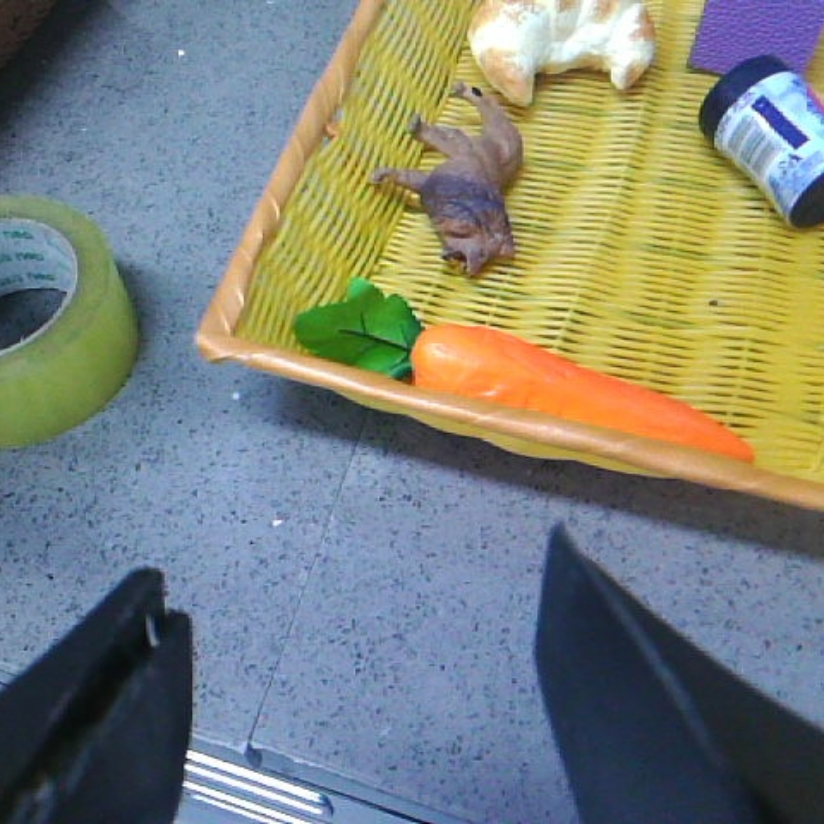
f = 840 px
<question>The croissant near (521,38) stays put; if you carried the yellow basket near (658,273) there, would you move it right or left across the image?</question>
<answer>left</answer>
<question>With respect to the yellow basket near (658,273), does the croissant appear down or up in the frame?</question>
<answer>up</answer>
